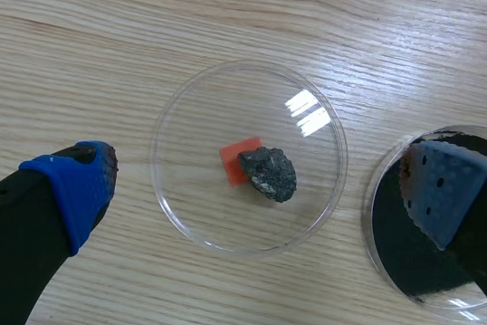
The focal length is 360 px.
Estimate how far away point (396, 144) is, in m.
0.181
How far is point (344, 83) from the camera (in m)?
0.184
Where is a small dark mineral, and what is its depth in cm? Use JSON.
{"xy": [269, 170], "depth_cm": 16.3}
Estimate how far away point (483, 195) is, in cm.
7.7
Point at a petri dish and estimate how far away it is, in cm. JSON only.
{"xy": [239, 100], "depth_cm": 18.3}
